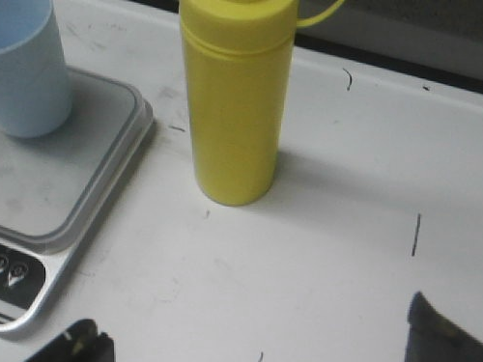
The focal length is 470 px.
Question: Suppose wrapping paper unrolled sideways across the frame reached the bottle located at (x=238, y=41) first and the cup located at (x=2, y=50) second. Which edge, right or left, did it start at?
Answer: right

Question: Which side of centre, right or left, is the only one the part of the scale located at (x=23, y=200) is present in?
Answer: left

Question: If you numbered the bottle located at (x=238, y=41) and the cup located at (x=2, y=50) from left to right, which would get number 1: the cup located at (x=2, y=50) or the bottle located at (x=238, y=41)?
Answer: the cup

